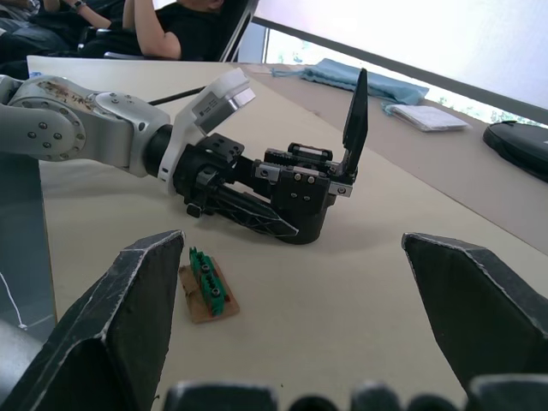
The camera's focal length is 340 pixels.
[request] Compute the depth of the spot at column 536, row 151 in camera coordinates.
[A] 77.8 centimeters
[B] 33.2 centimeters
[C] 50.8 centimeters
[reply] [C] 50.8 centimeters
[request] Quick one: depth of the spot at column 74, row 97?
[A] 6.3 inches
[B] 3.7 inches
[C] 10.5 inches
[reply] [C] 10.5 inches
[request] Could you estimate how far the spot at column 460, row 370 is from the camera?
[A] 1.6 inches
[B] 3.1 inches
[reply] [B] 3.1 inches
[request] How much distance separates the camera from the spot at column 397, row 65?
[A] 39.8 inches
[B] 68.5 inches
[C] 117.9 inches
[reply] [A] 39.8 inches
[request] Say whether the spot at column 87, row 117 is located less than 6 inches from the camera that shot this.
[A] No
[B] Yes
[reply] [A] No
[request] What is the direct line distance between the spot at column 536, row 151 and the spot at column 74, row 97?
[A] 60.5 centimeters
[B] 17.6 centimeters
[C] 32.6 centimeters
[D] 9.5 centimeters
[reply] [A] 60.5 centimeters
